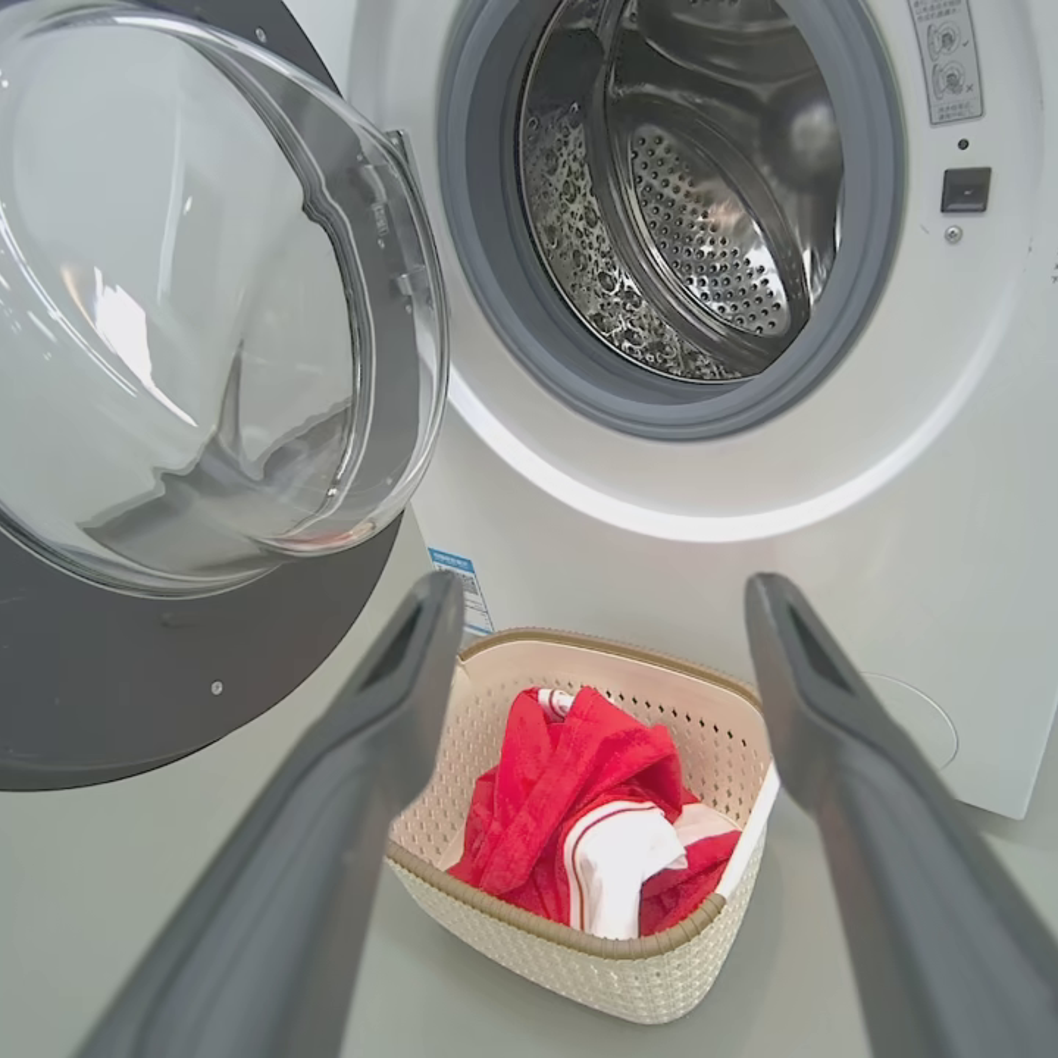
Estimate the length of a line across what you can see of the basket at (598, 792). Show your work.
Physical span ≈ 23.8 cm
Opposite edges: (525, 976), (654, 656)
Span in the image = √((654 − 525)² + (976 − 656)²) = 345 px
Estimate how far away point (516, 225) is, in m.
0.54
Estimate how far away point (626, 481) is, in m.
0.59
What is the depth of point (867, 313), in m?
0.41
